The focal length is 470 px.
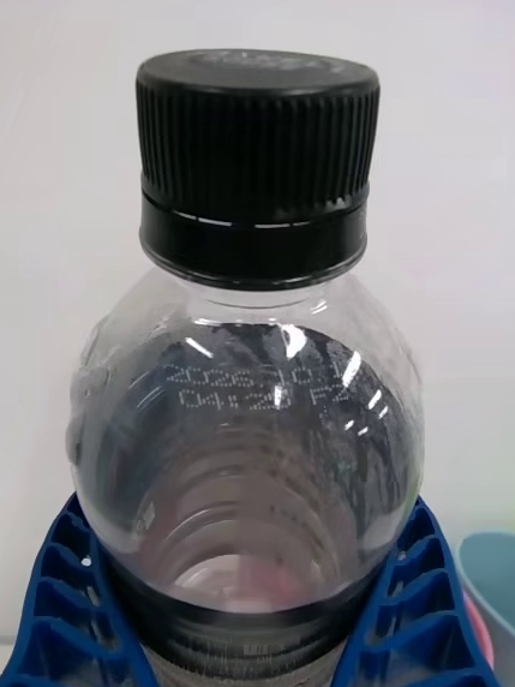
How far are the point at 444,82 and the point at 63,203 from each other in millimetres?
319

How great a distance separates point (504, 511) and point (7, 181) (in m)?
0.569

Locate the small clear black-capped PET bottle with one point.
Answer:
[253, 448]

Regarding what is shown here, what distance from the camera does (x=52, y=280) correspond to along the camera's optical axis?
370mm

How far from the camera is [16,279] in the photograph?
364 millimetres

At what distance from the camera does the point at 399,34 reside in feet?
1.183

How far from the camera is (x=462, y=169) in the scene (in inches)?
15.95

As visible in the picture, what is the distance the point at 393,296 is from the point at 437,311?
0.156 feet

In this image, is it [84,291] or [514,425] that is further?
[514,425]

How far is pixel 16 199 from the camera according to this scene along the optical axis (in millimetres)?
348

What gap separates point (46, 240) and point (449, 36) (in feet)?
1.169

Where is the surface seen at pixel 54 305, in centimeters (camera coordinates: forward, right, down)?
(37.7, -16.4, -3.1)

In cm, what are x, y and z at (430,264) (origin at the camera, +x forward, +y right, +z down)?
(42.3, 15.5, -7.1)

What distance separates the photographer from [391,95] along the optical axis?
37.2 cm

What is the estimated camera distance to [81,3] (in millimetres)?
320

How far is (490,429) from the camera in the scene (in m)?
0.482

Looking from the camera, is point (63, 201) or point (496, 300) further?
point (496, 300)
